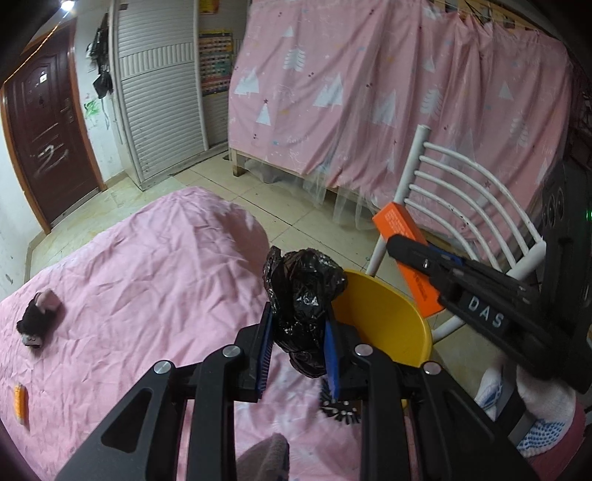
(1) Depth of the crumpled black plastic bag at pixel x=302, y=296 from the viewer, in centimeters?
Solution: Roughly 10.9 centimeters.
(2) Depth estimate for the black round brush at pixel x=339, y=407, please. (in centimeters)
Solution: About 13.7 centimeters from the camera.
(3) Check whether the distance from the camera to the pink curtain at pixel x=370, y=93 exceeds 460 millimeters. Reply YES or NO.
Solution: YES
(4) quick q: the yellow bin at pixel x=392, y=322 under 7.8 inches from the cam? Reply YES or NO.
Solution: NO
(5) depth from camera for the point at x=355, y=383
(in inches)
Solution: Maybe 2.5 inches.
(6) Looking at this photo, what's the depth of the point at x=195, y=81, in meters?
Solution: Estimated at 1.420 meters.
